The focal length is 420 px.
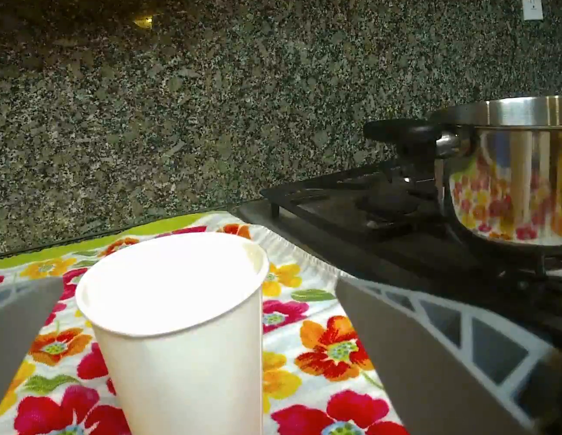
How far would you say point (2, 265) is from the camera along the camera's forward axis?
490mm

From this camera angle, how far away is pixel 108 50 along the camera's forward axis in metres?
0.532

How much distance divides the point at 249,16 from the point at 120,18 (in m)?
0.198

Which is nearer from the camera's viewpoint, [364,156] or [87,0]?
[87,0]

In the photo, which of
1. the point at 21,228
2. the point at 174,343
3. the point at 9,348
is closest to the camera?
the point at 9,348

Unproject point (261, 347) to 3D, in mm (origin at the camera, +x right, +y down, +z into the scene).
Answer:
(-7, 56, 186)

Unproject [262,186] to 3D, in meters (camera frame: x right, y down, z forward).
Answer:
(-0.026, -0.047, 0.691)

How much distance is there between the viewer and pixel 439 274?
1.165 ft

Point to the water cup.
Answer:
(184,370)

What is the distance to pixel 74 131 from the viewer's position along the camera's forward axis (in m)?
0.539

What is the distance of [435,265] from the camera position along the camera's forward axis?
37.1 centimetres

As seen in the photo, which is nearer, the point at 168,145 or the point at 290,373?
the point at 290,373

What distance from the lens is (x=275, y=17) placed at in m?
0.629

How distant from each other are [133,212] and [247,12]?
35.1cm

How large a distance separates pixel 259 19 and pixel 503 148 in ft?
1.509

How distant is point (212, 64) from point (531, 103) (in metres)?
0.409

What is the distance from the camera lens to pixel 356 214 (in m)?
0.517

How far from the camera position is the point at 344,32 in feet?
2.264
